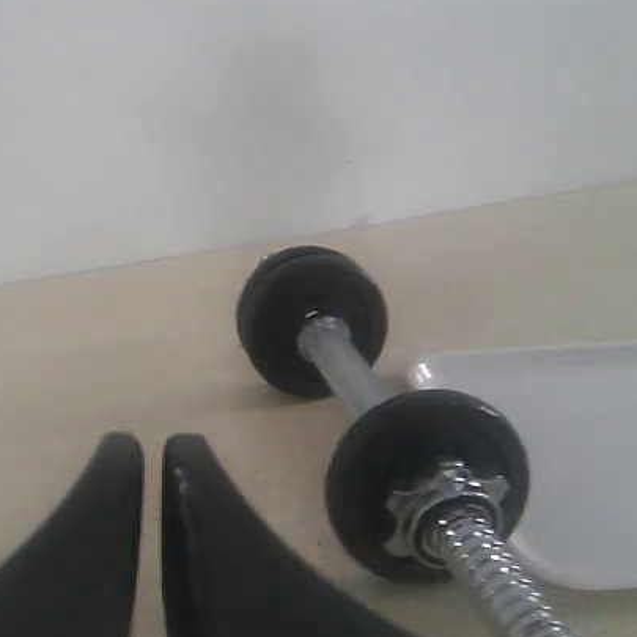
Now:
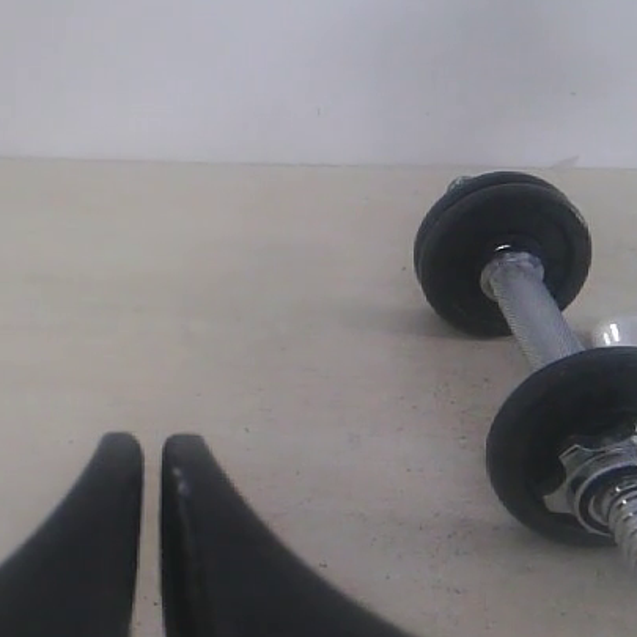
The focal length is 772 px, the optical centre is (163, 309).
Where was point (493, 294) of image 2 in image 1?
[310, 358]
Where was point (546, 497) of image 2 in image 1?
[386, 544]
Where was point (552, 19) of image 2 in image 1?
[318, 104]
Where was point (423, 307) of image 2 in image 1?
[255, 381]
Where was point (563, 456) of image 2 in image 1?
[388, 503]
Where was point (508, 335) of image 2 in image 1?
[330, 394]
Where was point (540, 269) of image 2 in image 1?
[345, 330]
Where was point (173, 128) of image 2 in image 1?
out of view
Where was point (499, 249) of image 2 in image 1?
[308, 316]
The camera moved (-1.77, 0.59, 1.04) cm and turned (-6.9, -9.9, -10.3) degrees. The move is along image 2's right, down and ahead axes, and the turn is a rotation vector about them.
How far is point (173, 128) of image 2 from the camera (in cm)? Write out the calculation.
Match in image 1: out of view, so can't triangulate
Depth by eye ≈ 67.4 cm
